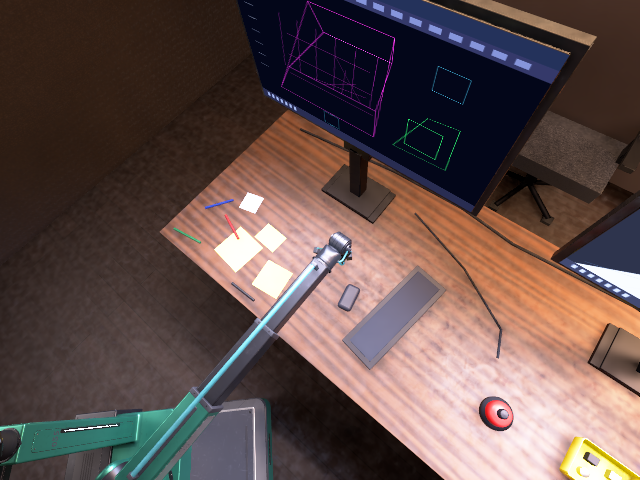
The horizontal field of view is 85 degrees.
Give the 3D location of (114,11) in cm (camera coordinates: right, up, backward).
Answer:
(-129.2, 143.7, -218.0)

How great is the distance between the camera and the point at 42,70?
205.9 centimetres

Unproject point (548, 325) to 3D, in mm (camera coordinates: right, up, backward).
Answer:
(867, -324, -1315)

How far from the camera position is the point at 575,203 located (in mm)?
2314

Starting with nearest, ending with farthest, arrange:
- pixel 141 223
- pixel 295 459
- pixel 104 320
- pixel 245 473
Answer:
1. pixel 245 473
2. pixel 295 459
3. pixel 104 320
4. pixel 141 223

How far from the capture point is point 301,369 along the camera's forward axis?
202.8 cm

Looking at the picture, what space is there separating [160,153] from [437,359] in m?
2.574

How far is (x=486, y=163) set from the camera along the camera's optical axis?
37.08 inches

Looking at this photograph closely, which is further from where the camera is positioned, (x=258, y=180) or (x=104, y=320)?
(x=104, y=320)

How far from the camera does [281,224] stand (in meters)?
1.598

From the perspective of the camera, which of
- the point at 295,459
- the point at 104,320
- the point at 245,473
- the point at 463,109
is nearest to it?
the point at 463,109

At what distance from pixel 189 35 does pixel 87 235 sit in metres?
1.692

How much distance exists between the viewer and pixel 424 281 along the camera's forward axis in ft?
4.609

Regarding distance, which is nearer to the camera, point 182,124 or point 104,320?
point 104,320

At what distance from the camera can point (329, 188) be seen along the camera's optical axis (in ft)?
5.329

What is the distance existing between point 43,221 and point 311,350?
2421 millimetres

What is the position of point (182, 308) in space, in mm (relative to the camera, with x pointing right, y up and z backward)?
(-891, -444, -2248)

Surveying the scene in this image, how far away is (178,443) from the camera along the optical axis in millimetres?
995

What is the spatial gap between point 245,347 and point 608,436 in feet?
4.055

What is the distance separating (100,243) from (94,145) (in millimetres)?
726

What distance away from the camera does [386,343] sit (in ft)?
4.323

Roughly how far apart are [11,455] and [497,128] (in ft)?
4.380

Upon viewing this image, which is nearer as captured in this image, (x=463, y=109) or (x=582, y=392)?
(x=463, y=109)
